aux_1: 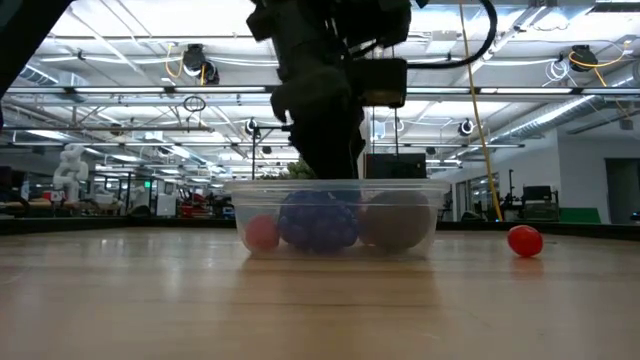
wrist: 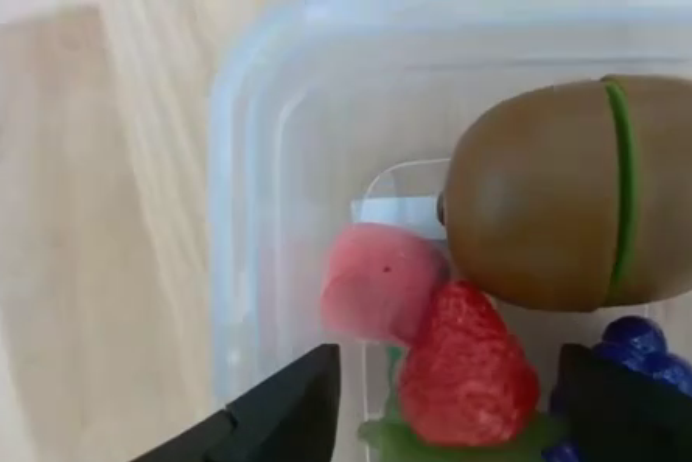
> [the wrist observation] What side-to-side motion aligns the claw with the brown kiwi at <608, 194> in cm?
2.8 cm right
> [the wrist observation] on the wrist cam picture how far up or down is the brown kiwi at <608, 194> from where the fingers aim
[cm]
3.8 cm up
